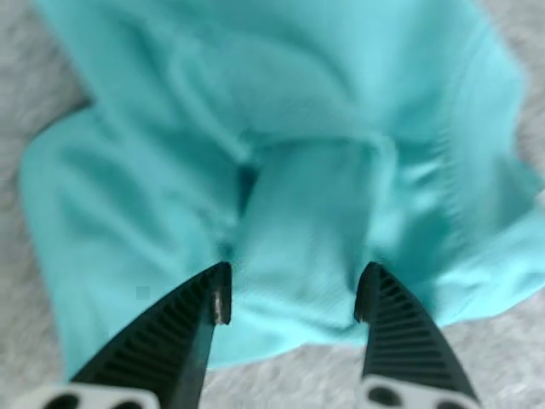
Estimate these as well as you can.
Q: Quick one: the surface at (324, 124) nearer the lens than the surface at (110, 351)?
A: No.
Q: How far back from the lens is the surface at (529, 120)? Measure in m. Use a full sentence.
A: As far as I can tell, the surface at (529, 120) is 0.165 m from the camera.
Q: please estimate depth for the surface at (345, 71)
Measure in m. Use a full sentence.
A: From the lens, the surface at (345, 71) is about 0.134 m away.
Q: Need to know if the surface at (424, 388) is further from the camera than the surface at (30, 204).
A: No.
Q: Measure the surface at (110, 351) to the surface at (424, 388), straight line. Measure in m. Reply in plain English.
A: Straight-line distance, the surface at (110, 351) to the surface at (424, 388): 0.067 m.
Q: I'm checking: the surface at (165, 144) further than 0.061 m from the camera?
A: Yes.
